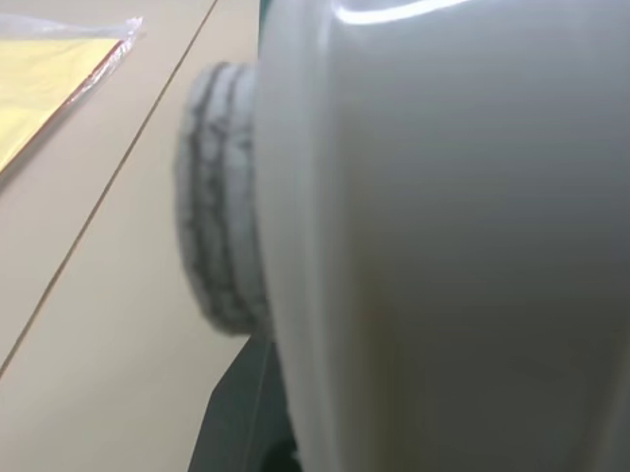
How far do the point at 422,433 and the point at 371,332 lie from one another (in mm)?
13

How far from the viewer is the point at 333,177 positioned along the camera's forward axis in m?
0.05

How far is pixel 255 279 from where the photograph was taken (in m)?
0.05

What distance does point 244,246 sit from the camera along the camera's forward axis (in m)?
0.05

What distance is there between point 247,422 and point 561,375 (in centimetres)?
3.5

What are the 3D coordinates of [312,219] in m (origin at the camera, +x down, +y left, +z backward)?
(-0.001, 0.000, -0.047)

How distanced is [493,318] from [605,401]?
0.01m

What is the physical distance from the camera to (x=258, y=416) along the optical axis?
0.06 metres

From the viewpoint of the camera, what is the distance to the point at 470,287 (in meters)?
0.05

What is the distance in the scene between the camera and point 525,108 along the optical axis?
45 mm

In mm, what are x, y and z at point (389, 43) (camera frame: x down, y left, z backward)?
(-17, -7, -48)

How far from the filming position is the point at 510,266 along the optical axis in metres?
0.05

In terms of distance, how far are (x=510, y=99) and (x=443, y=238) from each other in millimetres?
14

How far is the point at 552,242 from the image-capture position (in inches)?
1.78

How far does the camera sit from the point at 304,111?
0.05 metres

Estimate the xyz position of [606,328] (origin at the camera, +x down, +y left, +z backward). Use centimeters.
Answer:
(0.9, -2.7, -4.7)

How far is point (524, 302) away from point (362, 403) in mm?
18
